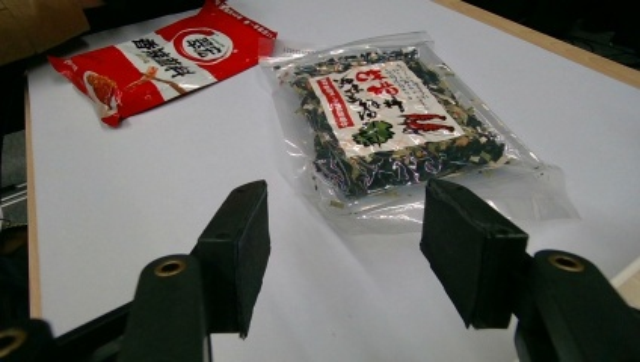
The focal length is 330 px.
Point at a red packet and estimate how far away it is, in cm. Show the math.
Pixel: (162, 58)
Endpoints: (81, 93), (264, 27)
Span in pixels = √((264 − 81)² + (93 − 27)²) = 195 px
Physical span ≈ 21.5 cm
Depth = focal length × physical span ÷ span in pixels = 330 × 21.5 ÷ 195 = 36.4 cm
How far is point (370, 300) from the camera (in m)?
0.190
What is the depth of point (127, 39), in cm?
42.0
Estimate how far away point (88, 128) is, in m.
0.307
